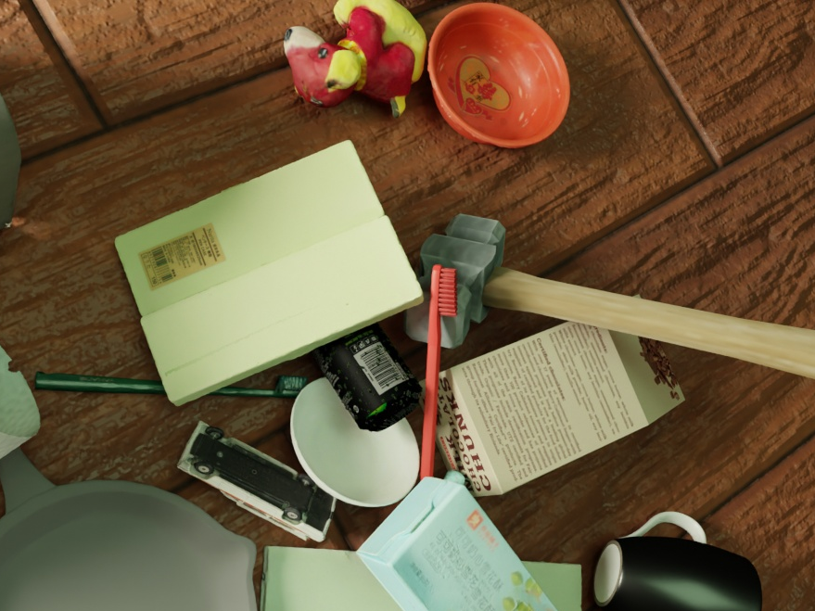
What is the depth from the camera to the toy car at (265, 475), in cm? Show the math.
Edges: (186, 445), (330, 523)
Physical size across the line of sight ≈ 11.3 cm
Size in pixels = √((330 − 186)² + (523 − 445)²) = 164 px
Focal length ≈ 850 px
Distance = focal length × physical size ÷ size in pixels = 850 × 11.3 ÷ 164 = 58.6 cm
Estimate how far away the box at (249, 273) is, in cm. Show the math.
Edges: (140, 326), (389, 219)
Physical size across the line of sight ≈ 18.7 cm
Size in pixels = √((389 − 140)² + (326 − 219)²) = 271 px
Distance = focal length × physical size ÷ size in pixels = 850 × 18.7 ÷ 271 = 58.7 cm
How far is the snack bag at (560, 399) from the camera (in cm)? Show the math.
Edges: (437, 451), (657, 347)
Physical size across the line of sight ≈ 18.9 cm
Size in pixels = √((657 − 437)² + (451 − 347)²) = 243 px
Distance = focal length × physical size ÷ size in pixels = 850 × 18.9 ÷ 243 = 66.1 cm
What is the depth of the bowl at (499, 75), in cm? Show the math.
Edges: (499, 4), (499, 147)
Physical size across the line of sight ≈ 12.0 cm
Size in pixels = 147 − 4 = 143 px
Distance = focal length × physical size ÷ size in pixels = 850 × 12.0 ÷ 143 = 71.3 cm
